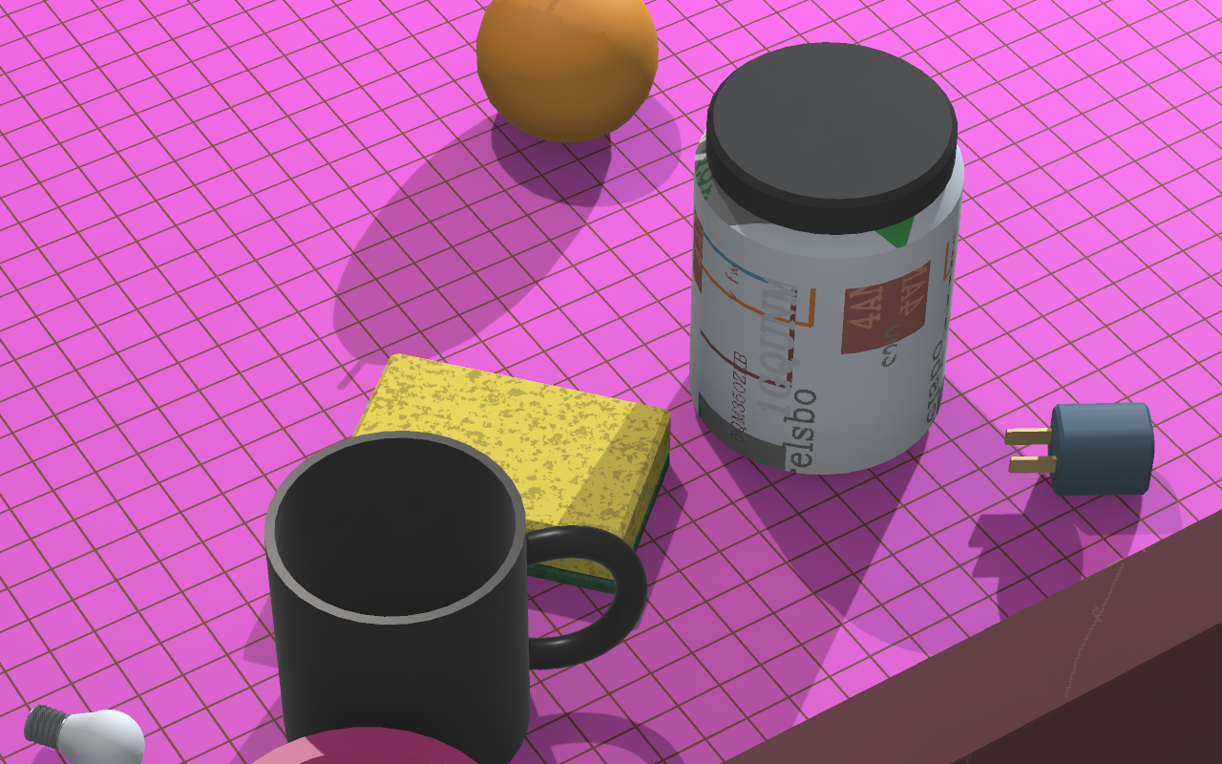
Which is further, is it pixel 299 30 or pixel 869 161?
pixel 299 30

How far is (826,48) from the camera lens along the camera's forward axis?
3.566 feet

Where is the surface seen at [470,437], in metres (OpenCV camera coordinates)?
(-0.046, 0.018, 1.101)

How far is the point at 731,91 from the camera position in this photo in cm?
107.2

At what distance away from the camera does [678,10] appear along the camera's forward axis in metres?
1.29

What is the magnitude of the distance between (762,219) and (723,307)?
0.04 meters

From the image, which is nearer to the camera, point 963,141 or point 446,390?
point 446,390

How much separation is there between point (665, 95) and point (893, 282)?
22.4 cm

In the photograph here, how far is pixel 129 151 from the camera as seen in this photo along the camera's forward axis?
1238mm

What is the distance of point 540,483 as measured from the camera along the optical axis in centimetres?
108.6

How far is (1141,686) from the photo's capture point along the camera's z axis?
0.57 meters

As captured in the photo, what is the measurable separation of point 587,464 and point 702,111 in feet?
0.69

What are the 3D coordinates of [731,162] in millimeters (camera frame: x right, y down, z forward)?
(37, -68, 1049)

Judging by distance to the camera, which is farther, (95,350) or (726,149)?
(95,350)

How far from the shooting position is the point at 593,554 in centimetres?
100.7

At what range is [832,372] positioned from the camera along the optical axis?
1083 millimetres

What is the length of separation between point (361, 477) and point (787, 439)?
6.12 inches
